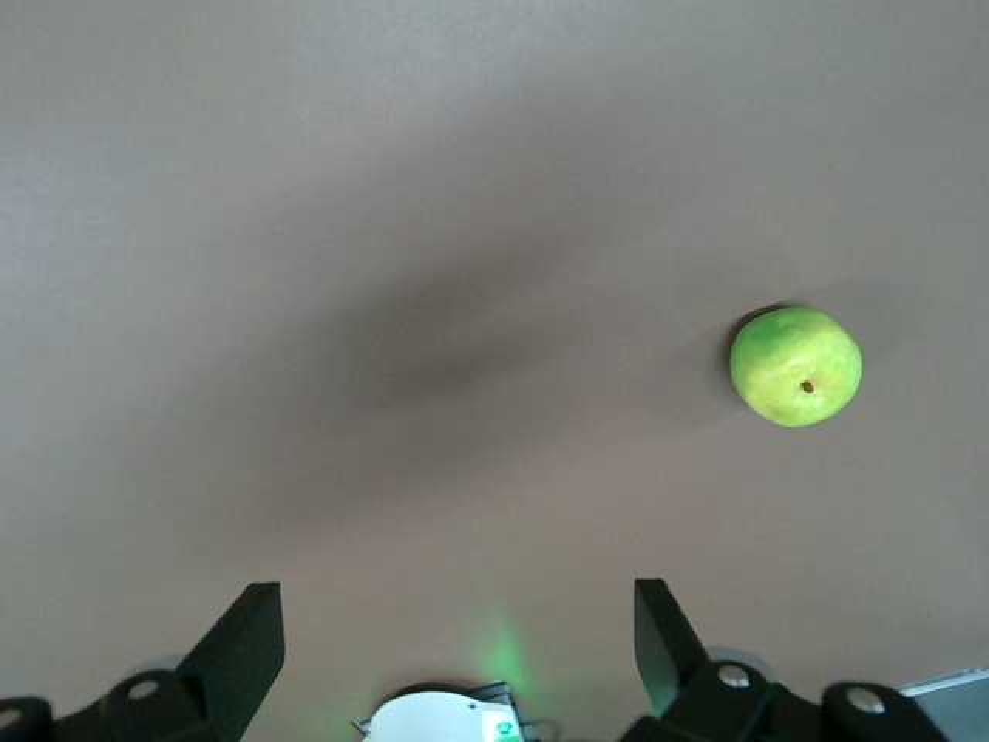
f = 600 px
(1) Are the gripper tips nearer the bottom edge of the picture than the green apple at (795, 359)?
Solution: yes
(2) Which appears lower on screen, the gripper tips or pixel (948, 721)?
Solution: pixel (948, 721)
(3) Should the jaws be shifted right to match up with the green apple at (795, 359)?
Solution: yes
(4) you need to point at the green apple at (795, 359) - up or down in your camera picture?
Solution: up
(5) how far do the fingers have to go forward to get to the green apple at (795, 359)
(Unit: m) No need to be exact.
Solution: 0.23 m
